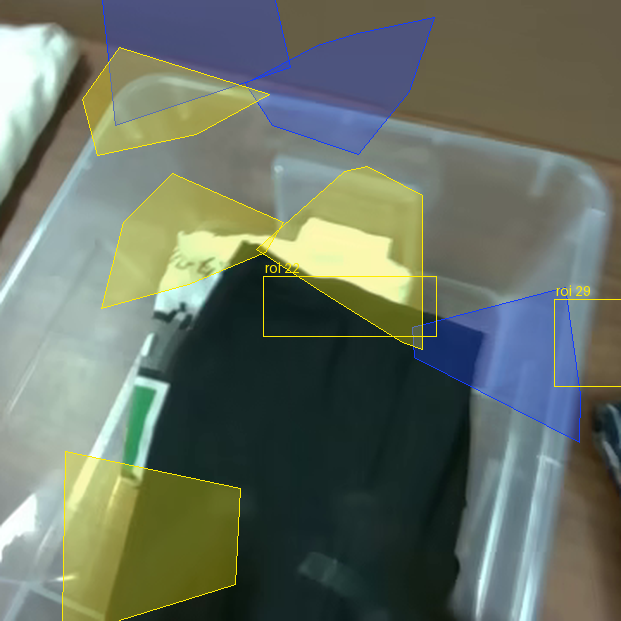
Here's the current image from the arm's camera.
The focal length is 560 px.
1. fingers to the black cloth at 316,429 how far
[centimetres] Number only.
19.2
